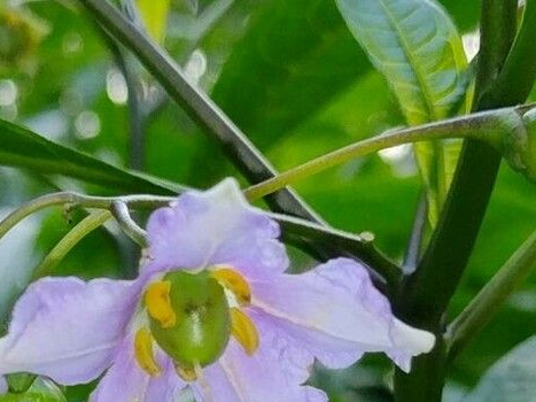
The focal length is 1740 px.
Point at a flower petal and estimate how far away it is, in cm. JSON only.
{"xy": [336, 316], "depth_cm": 14.6}
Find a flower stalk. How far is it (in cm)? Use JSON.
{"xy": [428, 131], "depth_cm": 13.8}
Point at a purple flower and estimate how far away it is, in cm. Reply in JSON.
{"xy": [202, 348], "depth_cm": 15.4}
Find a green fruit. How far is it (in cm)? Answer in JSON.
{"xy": [194, 319], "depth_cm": 15.4}
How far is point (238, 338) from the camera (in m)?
0.16
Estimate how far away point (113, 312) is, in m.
0.15
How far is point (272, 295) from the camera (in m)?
0.15
